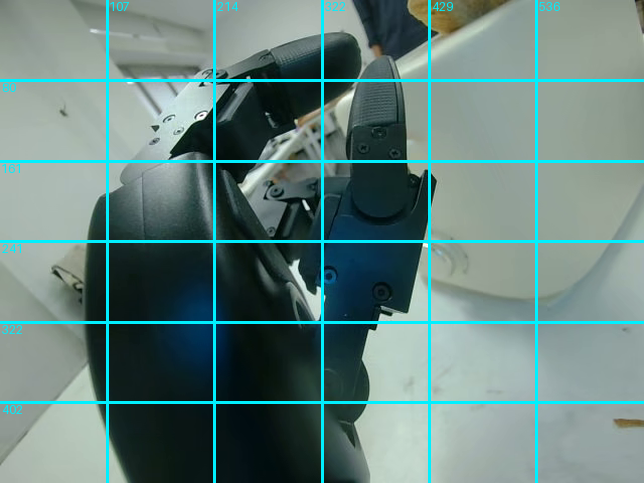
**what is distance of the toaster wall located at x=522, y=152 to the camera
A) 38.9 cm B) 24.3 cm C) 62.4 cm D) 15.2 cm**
D

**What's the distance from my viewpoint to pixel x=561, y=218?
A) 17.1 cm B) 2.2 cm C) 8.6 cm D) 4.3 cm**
A

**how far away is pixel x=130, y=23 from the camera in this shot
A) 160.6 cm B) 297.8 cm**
B

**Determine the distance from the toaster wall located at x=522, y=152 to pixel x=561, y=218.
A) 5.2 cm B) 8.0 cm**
A

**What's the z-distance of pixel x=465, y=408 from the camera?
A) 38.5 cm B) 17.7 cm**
B

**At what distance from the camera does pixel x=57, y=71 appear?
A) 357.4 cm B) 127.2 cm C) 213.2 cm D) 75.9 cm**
C

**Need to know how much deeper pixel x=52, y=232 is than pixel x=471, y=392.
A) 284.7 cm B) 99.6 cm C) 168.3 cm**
C

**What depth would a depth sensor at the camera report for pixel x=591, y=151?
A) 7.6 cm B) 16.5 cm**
B

